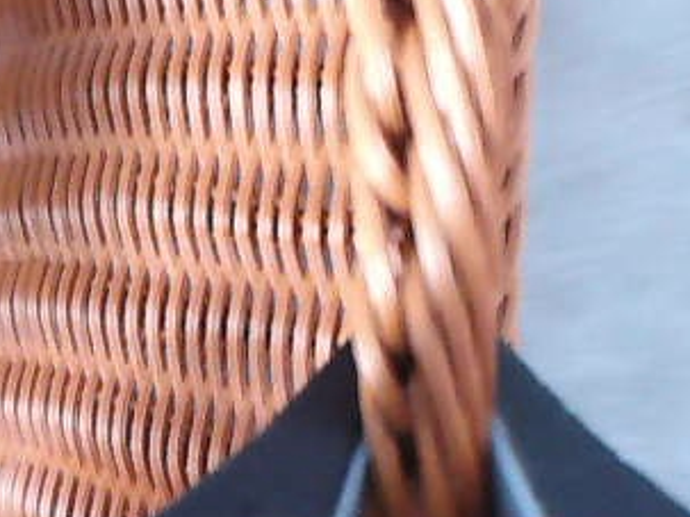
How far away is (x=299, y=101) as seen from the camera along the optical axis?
0.621ft

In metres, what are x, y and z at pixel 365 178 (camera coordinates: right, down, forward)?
(0.002, -0.008, 0.098)

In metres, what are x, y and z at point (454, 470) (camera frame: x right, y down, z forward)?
(0.010, 0.020, 0.097)

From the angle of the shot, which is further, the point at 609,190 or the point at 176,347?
the point at 609,190

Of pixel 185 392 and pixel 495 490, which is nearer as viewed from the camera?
pixel 495 490

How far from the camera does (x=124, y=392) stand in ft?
0.71

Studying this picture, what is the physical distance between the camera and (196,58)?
0.21 m

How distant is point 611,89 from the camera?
24.0 centimetres

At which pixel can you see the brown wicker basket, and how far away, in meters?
[146, 124], 0.214 meters

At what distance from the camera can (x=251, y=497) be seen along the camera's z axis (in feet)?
0.29

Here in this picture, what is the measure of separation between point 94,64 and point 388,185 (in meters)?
0.14

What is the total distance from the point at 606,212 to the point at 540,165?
20 millimetres

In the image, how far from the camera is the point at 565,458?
0.308 ft

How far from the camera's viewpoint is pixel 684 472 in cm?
23.3

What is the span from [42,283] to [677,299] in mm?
142

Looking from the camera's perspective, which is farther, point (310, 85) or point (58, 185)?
point (58, 185)

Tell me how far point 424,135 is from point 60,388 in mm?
156

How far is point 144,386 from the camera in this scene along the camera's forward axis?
0.21m
